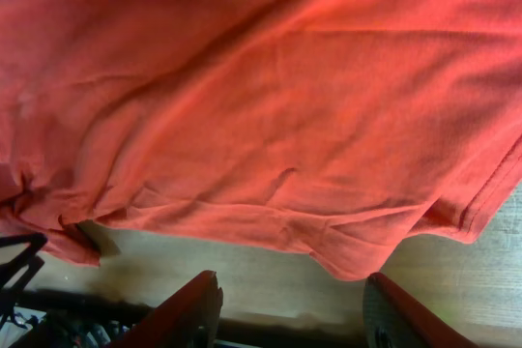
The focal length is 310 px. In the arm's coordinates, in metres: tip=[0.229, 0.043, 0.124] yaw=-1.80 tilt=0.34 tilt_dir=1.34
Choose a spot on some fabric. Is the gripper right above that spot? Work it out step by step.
Fabric: pixel (323, 129)
Spot straight below the gripper: (357, 151)
Offset right in the image ≈ -0.024 m
Offset up in the image ≈ 0.012 m
Image right, in the arm's axes = (cos(yaw), sin(yaw)) = (cos(-1.80), sin(-1.80)) = (-0.227, -0.974)
Image up, in the arm's axes = (-sin(yaw), cos(yaw)) = (0.974, -0.227)
Move = offset right · image right + offset up · image up = -0.024 · (-0.227, -0.974) + 0.012 · (0.974, -0.227) = (0.017, 0.021) m
New position = tip + move = (0.229, 0.043) + (0.017, 0.021) = (0.246, 0.064) m
Distance to move = √(0.017² + 0.021²) = 0.027 m
Lined up (within 0.02 m)? 0.027 ≥ 0.02, so no
